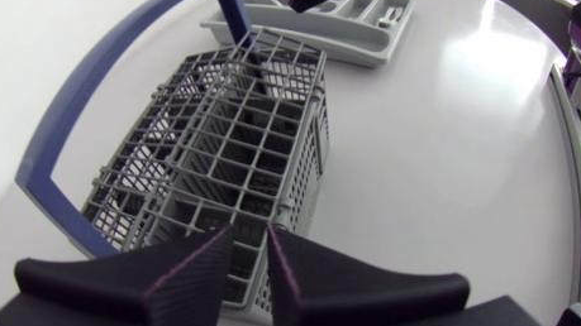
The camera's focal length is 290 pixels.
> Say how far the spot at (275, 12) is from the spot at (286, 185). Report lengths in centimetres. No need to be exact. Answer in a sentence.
The distance is about 43 cm.
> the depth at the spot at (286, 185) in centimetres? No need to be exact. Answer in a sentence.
It's 17 cm away.
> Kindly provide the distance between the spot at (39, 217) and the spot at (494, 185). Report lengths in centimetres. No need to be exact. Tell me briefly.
Around 63 cm.
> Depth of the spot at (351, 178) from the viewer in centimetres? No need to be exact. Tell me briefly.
Estimated at 30 cm.
